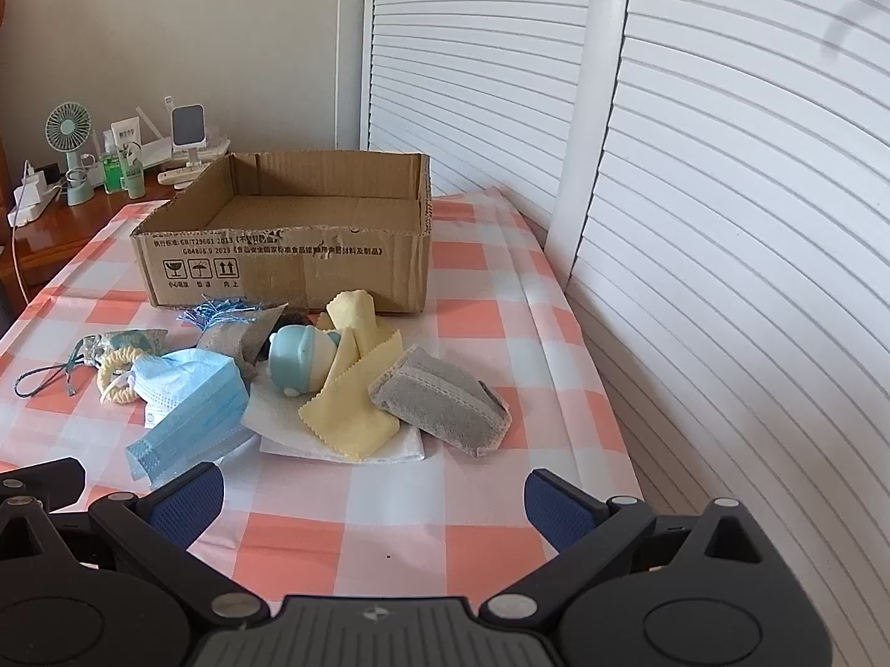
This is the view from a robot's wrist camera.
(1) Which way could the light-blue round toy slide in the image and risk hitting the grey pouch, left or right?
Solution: Right.
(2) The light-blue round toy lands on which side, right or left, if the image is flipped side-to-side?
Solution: Right.
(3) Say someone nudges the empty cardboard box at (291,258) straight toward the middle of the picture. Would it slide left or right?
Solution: Right.
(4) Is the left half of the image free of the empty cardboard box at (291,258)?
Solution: No.
